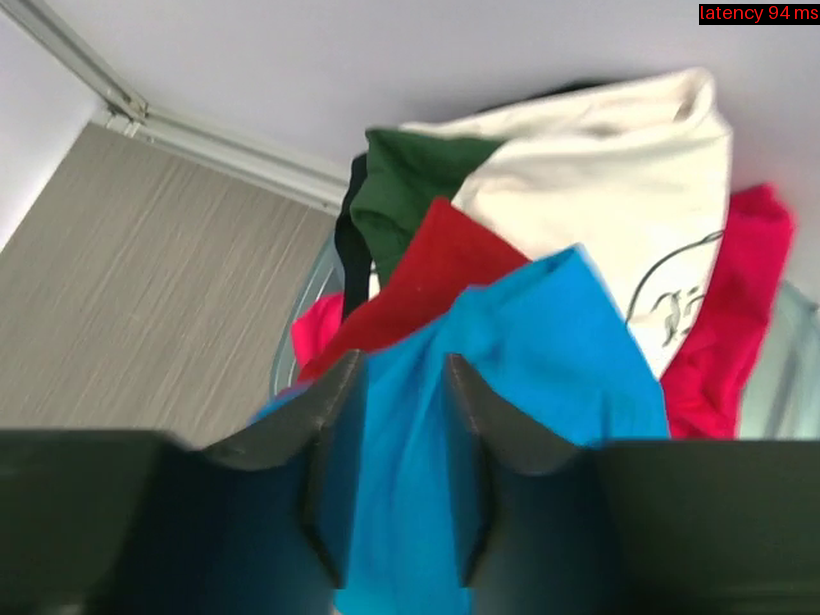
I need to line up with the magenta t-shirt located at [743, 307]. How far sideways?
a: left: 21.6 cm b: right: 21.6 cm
b
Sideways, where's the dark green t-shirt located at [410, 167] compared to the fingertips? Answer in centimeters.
right: 0.1 cm
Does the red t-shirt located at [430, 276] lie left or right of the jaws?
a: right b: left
a
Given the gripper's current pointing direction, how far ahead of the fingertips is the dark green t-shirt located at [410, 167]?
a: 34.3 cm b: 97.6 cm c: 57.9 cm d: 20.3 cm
d
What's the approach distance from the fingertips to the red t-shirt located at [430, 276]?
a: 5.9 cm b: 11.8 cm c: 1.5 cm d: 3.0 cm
b
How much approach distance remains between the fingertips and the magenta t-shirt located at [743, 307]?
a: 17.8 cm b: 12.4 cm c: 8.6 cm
b
